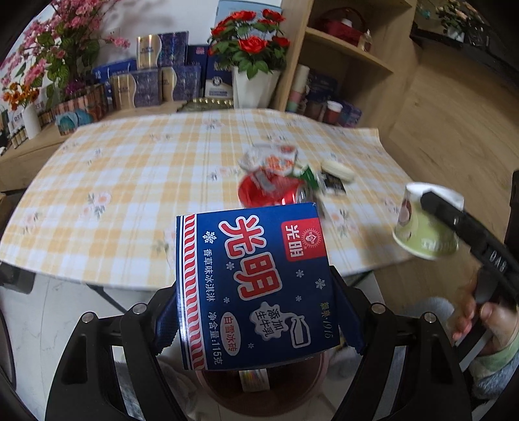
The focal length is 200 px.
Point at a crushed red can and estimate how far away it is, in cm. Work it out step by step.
Pixel: (262, 187)
Edges: (238, 189), (305, 183)
Apparent size = sqrt((305 - 238)**2 + (189 - 183)**2) = 67 px
True size ~ 9.9 cm
Distance = focal length * true size / apparent size = 200 * 9.9 / 67 = 29.6 cm
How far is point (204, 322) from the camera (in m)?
0.08
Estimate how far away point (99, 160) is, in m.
0.35
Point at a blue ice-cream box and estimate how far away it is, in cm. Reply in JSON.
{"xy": [255, 293], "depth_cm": 8.7}
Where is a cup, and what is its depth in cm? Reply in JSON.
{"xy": [418, 233], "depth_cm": 14.0}
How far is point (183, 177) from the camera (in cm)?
34.7
